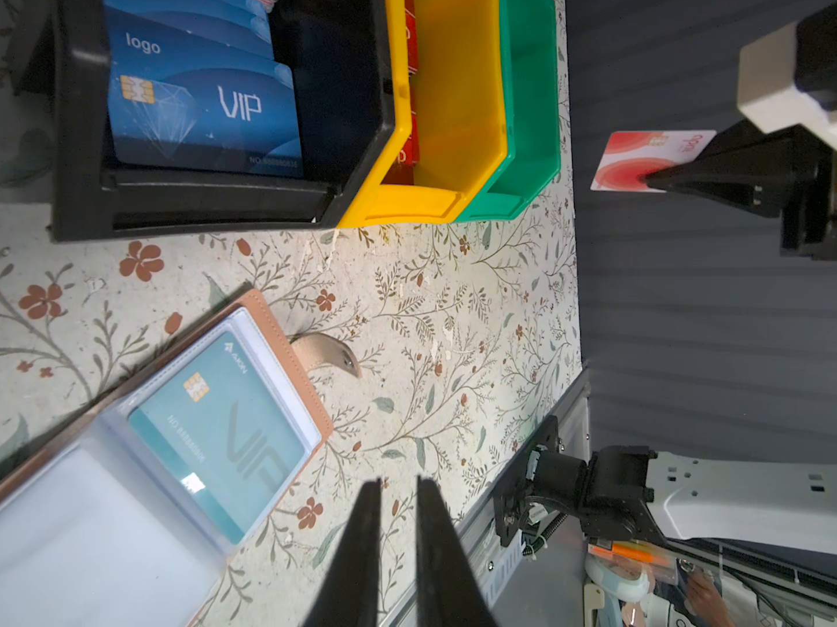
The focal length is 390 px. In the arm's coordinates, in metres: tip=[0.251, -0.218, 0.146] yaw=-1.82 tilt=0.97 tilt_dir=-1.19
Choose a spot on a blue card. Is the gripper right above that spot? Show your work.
Blue card: at (213, 426)
Going straight down, the gripper lands at: (177, 413)
Gap right in the image ≈ 0.017 m
Gap up in the image ≈ -0.008 m
Image right, in the arm's axes = (cos(yaw), sin(yaw)) = (cos(-1.82), sin(-1.82)) = (-0.247, -0.969)
Image up, in the arm's axes = (-sin(yaw), cos(yaw)) = (0.969, -0.247)
Move = gap right × image right + gap up × image up = 0.017 × (-0.247, -0.969) + (-0.008) × (0.969, -0.247) = (-0.012, -0.014) m
Target = tip + move = (0.251, -0.218) + (-0.012, -0.014) = (0.239, -0.232) m
Length of the move = √((-0.012)² + (-0.014)²) = 0.018 m
Lined up (within 0.02 m)? 0.018 < 0.02, so yes
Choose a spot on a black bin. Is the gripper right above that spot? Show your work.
Black bin: at (113, 199)
Going straight down, the gripper lands at: (177, 413)
Gap right in the image ≈ -0.035 m
Gap up in the image ≈ 0.078 m
Image right, in the arm's axes = (cos(yaw), sin(yaw)) = (cos(-1.82), sin(-1.82)) = (-0.247, -0.969)
Image up, in the arm's axes = (-sin(yaw), cos(yaw)) = (0.969, -0.247)
Move = gap right × image right + gap up × image up = -0.035 × (-0.247, -0.969) + 0.078 × (0.969, -0.247) = (0.084, 0.015) m
Target = tip + move = (0.251, -0.218) + (0.084, 0.015) = (0.335, -0.203) m
Length of the move = √(0.084² + 0.015²) = 0.085 m
Lined up (within 0.02 m)? 0.085 ≥ 0.02, so no
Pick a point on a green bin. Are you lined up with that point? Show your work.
Green bin: at (525, 172)
Going straight down, the gripper lands at: (177, 413)
Gap right in the image ≈ 0.295 m
Gap up in the image ≈ 0.162 m
Image right, in the arm's axes = (cos(yaw), sin(yaw)) = (cos(-1.82), sin(-1.82)) = (-0.247, -0.969)
Image up, in the arm's axes = (-sin(yaw), cos(yaw)) = (0.969, -0.247)
Move = gap right × image right + gap up × image up = 0.295 × (-0.247, -0.969) + 0.162 × (0.969, -0.247) = (0.084, -0.326) m
Target = tip + move = (0.251, -0.218) + (0.084, -0.326) = (0.335, -0.544) m
Length of the move = √(0.084² + (-0.326)²) = 0.337 m
Lined up (within 0.02 m)? 0.337 ≥ 0.02, so no
